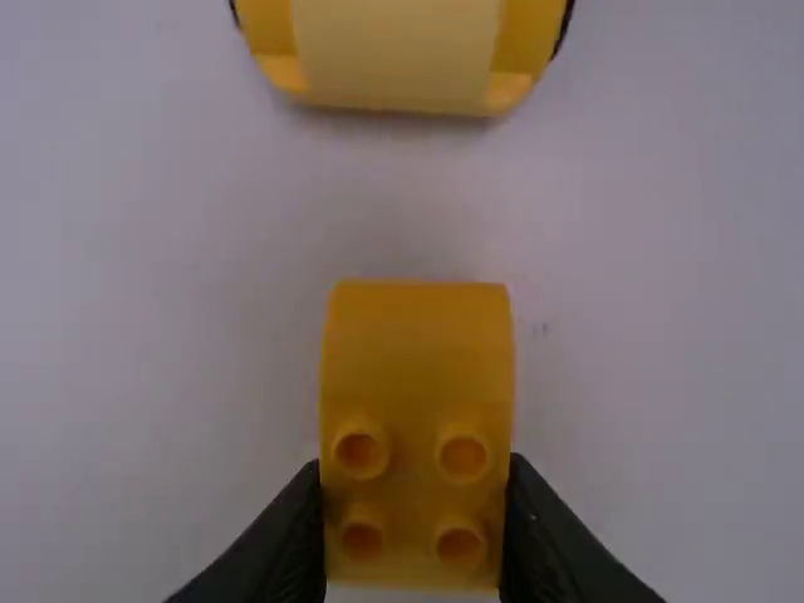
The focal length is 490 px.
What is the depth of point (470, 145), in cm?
11.1
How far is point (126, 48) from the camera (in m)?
0.106
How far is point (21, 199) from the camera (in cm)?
11.0
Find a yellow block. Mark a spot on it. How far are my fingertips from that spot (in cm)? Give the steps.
Where the fingertips would meet: pixel (415, 484), depth ≈ 9.5 cm
Yellow block: pixel (417, 408), depth ≈ 7.8 cm
Forward = object depth − fingertip depth = 7.8 − 9.5 = -1.7 cm
Right of the fingertips ≈ 0.0 cm
Down from the fingertips ≈ -1.8 cm
Total distance = √(forward² + right² + down²) = √((-1.7)² + 0.0² + (-1.8)²) = 2.5 cm
